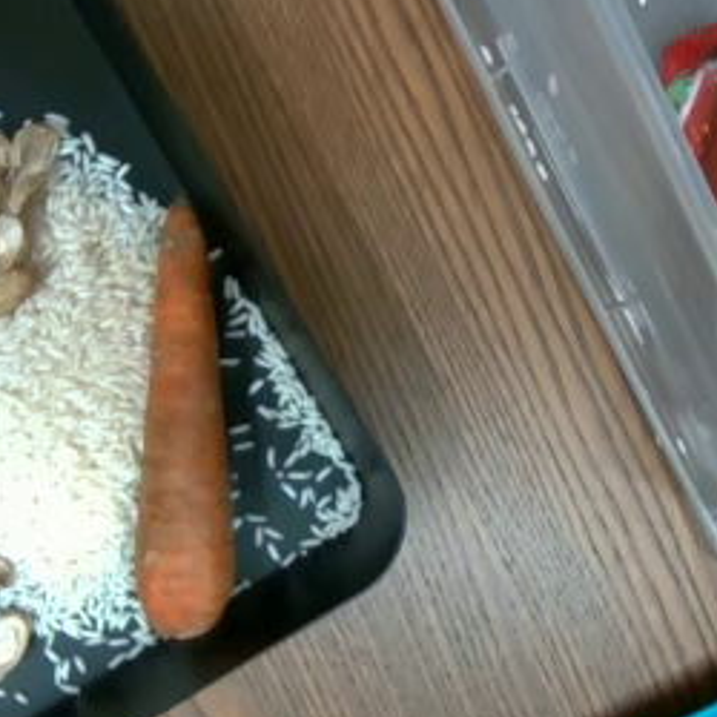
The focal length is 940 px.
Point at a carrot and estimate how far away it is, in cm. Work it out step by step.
Location: (187, 514)
Edge pixels: (184, 205), (184, 635)
Size in the image = 635 - 205 = 430 px
True size ~ 12.5 cm
Distance from the camera = focal length * true size / size in the image = 940 * 12.5 / 430 = 27.3 cm
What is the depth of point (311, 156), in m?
0.290
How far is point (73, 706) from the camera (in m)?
0.289
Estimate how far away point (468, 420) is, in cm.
31.1
